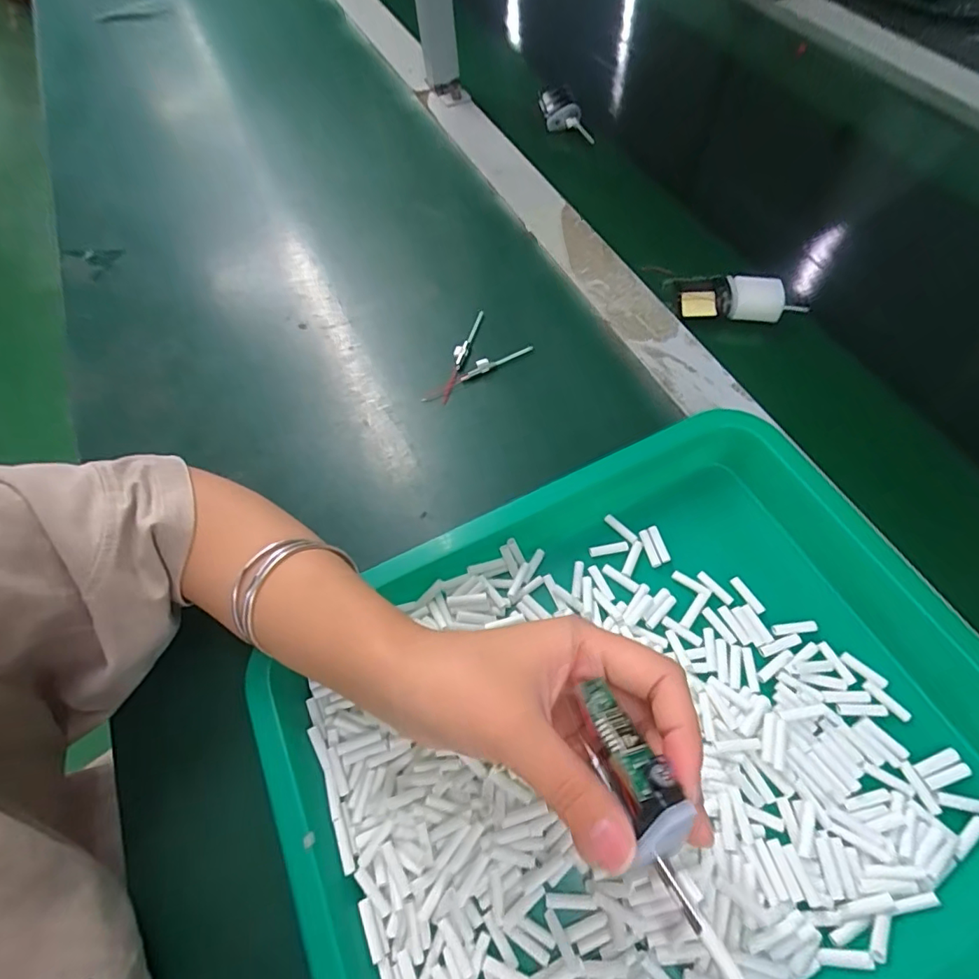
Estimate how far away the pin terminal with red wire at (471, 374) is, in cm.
38.7
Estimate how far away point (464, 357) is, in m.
0.393
